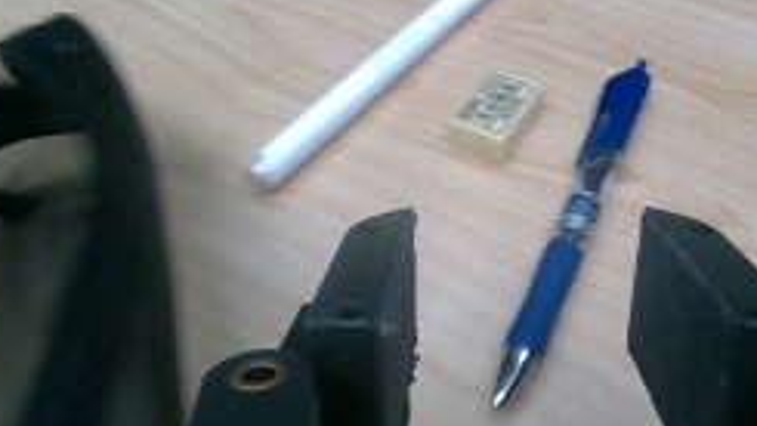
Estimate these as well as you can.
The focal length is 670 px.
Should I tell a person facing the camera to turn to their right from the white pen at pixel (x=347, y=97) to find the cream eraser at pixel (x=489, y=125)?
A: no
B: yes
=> A: no
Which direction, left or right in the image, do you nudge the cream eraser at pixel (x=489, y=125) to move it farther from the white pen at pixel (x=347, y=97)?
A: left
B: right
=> B: right
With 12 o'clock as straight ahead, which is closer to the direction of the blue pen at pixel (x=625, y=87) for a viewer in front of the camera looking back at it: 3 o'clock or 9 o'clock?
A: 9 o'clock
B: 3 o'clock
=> A: 9 o'clock
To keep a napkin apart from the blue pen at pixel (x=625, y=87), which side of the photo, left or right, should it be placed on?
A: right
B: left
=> B: left
